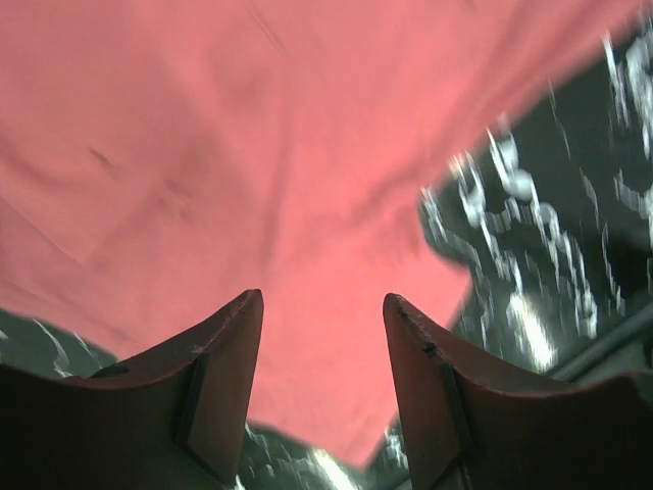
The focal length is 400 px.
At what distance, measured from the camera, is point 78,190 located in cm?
24.7

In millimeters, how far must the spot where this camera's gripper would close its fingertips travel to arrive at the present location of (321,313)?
163

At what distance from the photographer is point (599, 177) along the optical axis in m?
0.344

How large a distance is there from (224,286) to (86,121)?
0.135 metres

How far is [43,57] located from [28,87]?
0.76 inches

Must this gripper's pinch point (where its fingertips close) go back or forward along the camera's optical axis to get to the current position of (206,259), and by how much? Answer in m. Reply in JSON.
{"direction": "forward", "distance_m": 0.127}

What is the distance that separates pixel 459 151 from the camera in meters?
0.305

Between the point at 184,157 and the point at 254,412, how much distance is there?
0.659 ft

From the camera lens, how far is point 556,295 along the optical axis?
0.362 meters

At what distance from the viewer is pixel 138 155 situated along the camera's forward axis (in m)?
0.249

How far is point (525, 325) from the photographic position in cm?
36.1

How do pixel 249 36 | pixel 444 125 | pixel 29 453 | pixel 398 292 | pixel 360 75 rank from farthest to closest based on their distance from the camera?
pixel 398 292, pixel 444 125, pixel 360 75, pixel 249 36, pixel 29 453

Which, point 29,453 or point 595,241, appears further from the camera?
point 595,241

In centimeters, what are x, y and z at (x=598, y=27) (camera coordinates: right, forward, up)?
(21.2, 30.9, 17.4)

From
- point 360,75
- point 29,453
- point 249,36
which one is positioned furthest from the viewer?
point 360,75

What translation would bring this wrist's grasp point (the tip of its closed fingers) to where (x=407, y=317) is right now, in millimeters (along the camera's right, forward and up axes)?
(25, -34, -1)

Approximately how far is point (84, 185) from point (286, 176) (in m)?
0.128

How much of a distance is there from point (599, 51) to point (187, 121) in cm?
32.4

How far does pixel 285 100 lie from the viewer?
263mm

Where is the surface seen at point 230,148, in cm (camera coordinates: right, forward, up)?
(-6.4, 26.1, 6.6)

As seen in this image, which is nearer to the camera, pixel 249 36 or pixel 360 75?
pixel 249 36

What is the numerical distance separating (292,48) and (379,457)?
1.115 ft

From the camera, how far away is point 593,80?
12.62 inches

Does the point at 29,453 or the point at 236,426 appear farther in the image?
the point at 236,426

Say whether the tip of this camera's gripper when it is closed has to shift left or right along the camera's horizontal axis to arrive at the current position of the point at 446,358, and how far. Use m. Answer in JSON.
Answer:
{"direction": "right", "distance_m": 0.027}

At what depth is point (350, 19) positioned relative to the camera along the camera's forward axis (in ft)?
0.861

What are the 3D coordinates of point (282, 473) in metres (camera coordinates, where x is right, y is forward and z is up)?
(-0.039, 0.334, -0.190)
